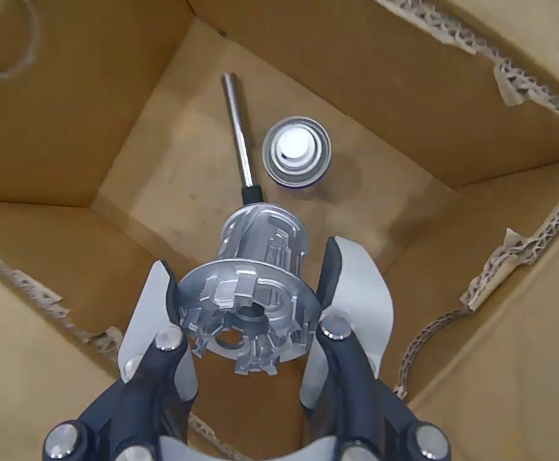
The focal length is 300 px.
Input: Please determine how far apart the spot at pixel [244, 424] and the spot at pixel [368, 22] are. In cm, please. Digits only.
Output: 24.3
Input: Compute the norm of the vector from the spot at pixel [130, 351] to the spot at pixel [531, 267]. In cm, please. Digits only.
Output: 16.5
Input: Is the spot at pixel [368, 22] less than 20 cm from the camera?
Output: yes
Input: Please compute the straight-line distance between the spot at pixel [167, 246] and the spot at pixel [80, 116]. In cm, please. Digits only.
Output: 14.1
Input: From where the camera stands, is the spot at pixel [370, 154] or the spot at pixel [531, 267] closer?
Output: spot at pixel [531, 267]
